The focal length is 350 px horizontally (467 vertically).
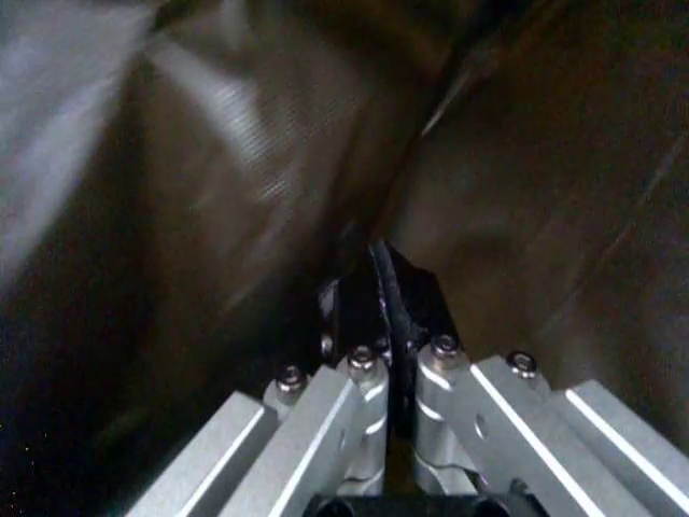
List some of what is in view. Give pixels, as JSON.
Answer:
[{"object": "garbage bag", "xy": [518, 195]}]

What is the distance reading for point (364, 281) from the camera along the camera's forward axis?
12.1 centimetres
